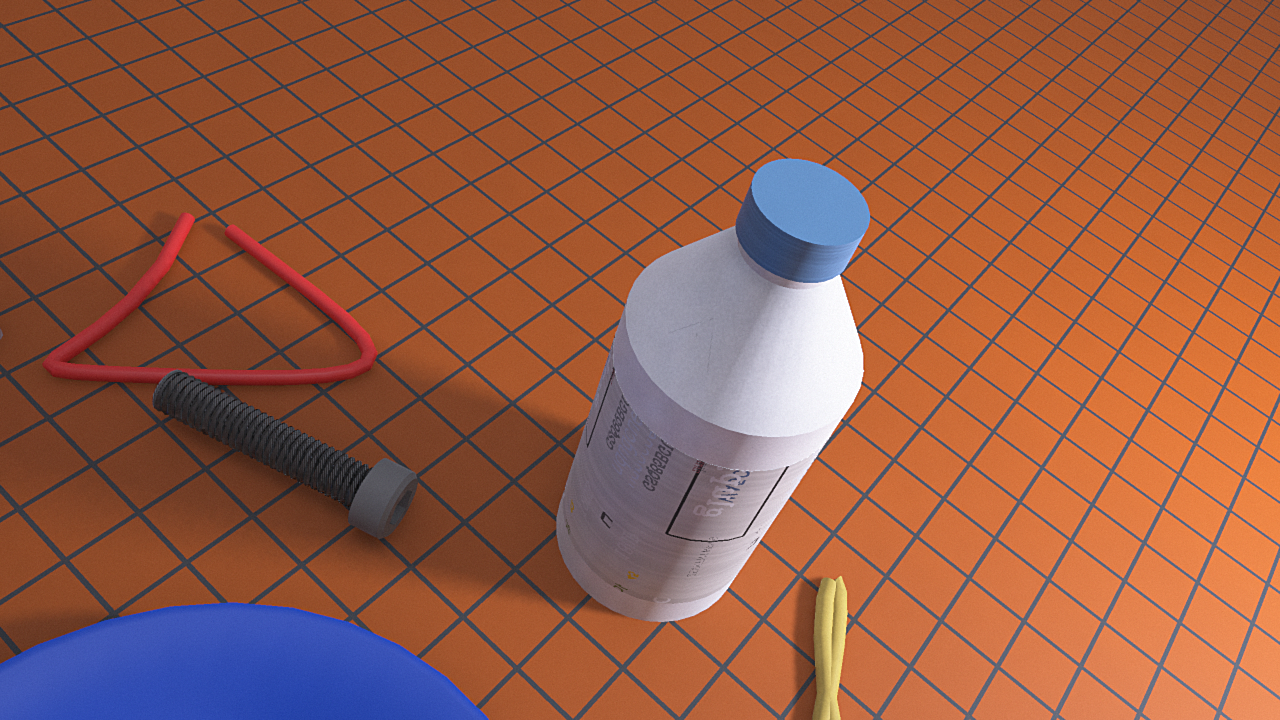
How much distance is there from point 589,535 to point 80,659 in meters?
0.149

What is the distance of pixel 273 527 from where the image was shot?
0.333 metres

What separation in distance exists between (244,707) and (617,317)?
211 mm

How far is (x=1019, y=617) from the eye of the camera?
379mm

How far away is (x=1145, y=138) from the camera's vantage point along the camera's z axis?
622 mm

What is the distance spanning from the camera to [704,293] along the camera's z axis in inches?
9.94

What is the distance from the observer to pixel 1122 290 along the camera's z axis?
0.520 m

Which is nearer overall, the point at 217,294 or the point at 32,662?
the point at 32,662

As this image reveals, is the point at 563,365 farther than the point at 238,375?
Yes

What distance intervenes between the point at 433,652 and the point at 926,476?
212 mm

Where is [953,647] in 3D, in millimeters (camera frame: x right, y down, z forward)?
(115, 105, 364)

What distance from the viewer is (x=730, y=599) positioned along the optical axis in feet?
1.166

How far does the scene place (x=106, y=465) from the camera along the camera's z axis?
33.3 centimetres

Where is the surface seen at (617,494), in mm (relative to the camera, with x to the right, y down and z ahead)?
(-7, 40, 298)

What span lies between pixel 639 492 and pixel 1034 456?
224mm

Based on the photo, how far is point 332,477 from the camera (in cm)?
33.0

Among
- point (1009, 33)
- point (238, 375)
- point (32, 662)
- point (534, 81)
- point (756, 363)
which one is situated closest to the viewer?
point (756, 363)
